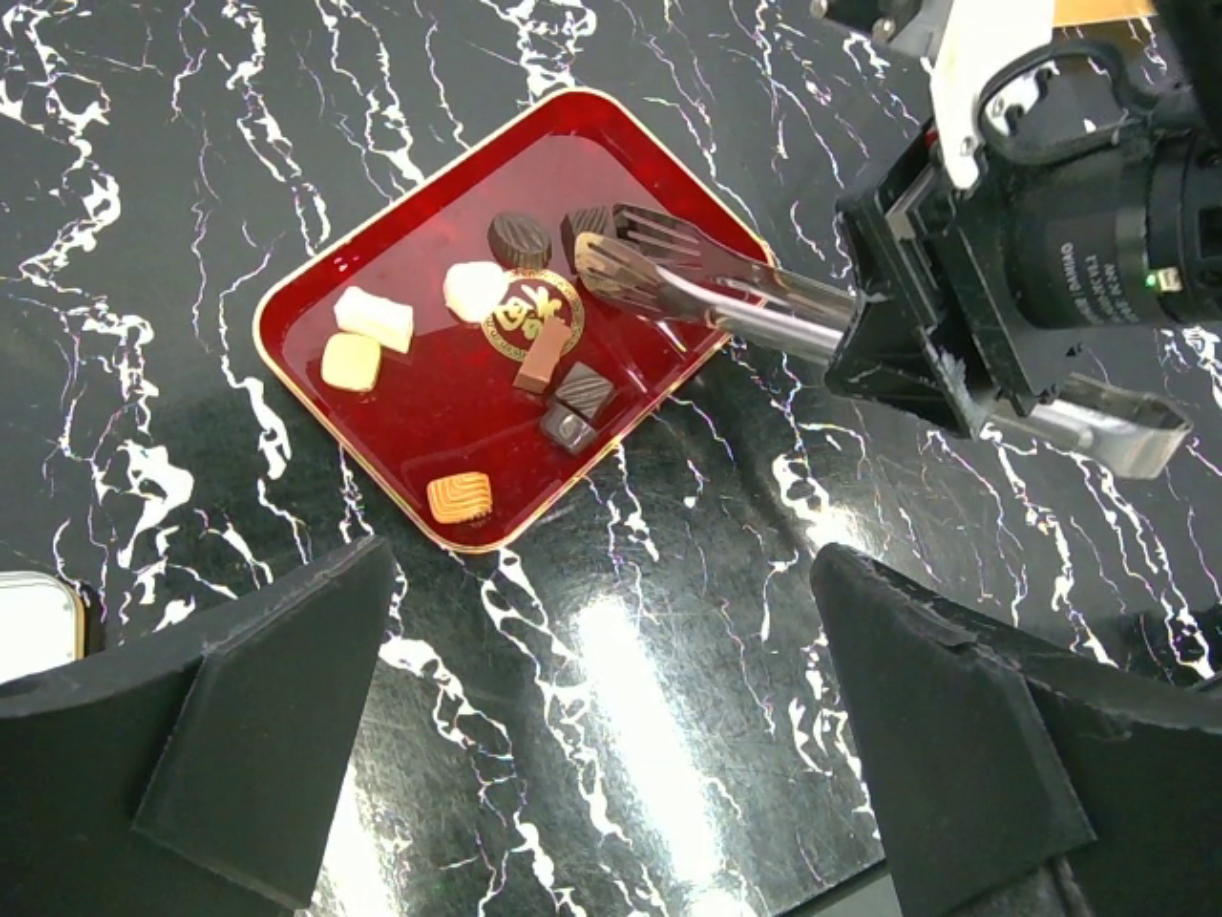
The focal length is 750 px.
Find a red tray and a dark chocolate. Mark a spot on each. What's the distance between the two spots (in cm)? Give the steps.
Red tray: pixel (443, 411), depth ~ 37.1 cm
Dark chocolate: pixel (562, 425), depth ~ 35.8 cm
Offset in the image plane ~ 6.0 cm
Depth offset = 37.1 - 35.8 = 1.3 cm
Total distance = sqrt(offset in the image plane**2 + depth offset**2) = sqrt(6.0**2 + 1.3**2) = 6.1 cm
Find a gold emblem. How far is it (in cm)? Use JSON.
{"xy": [541, 295], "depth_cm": 39.6}
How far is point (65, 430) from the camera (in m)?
0.339
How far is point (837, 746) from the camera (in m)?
0.368
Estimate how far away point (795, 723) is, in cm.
36.7
